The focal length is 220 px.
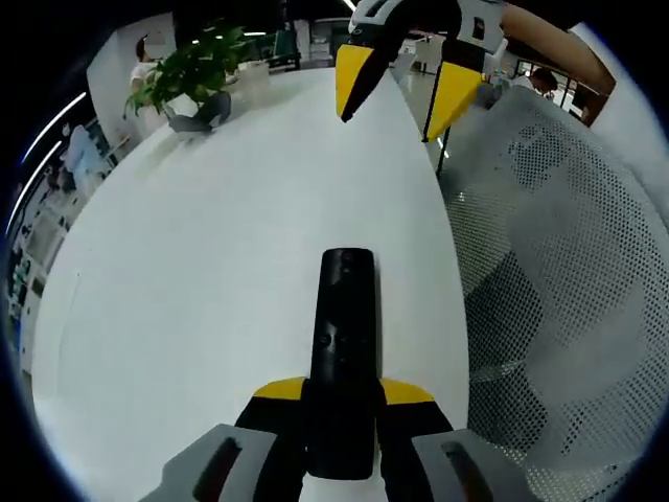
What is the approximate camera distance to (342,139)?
0.948 ft

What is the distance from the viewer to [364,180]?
0.230m

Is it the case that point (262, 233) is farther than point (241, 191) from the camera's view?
No

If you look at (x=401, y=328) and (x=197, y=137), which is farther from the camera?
(x=197, y=137)

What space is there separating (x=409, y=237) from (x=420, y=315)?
70 mm

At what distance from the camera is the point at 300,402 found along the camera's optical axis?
0.261ft

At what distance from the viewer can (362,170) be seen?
240mm

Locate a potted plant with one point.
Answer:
(189, 78)

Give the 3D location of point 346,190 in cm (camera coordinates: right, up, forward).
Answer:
(0.1, 8.2, 22.1)

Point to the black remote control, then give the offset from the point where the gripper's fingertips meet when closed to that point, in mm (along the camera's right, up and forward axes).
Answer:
(343,345), offset (1, 9, -7)

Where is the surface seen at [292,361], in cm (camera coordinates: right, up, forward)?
(-3.5, -6.1, 13.4)

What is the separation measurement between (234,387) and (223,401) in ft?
0.049

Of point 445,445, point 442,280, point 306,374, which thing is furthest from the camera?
point 442,280

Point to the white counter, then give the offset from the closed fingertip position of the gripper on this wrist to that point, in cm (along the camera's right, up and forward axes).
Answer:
[209, 272], offset (-12.0, 4.8, 4.8)

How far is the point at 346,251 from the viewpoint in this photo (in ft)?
0.469

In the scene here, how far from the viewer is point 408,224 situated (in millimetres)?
194

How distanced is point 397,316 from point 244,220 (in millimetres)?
171

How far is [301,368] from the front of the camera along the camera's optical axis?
13.2 cm

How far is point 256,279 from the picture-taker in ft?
0.549

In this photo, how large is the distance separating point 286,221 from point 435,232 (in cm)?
13.8
